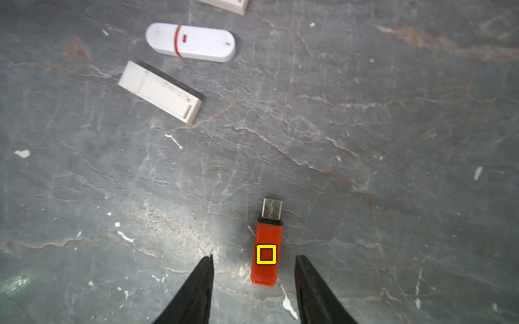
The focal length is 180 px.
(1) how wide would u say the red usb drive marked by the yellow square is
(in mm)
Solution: 17 mm
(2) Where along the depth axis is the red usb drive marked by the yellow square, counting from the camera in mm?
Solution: 119 mm
